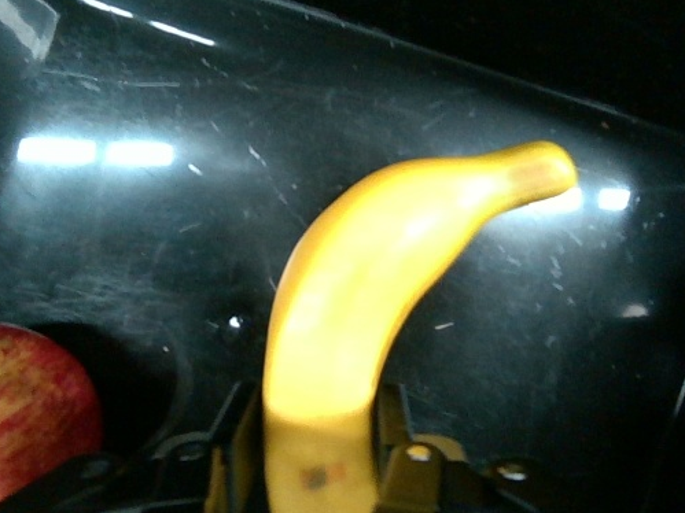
I'd like the distance from the camera to point [456, 17]. [metres] Roughly is fine. Number only. 0.15
Okay, point [398, 96] versus point [10, 491]: which one's closer to the camera? point [10, 491]
How far does point [37, 36] lie from the point of view of this shot? [metres] Roughly is fine. Number only. 0.18
Tell me how far into the scene point [674, 210] sits, measured from the camera. [metres] Roughly is fine. Number only. 0.18
Where along the depth axis is point [531, 339], counting from the camera? [metres] Roughly is fine. Number only. 0.18
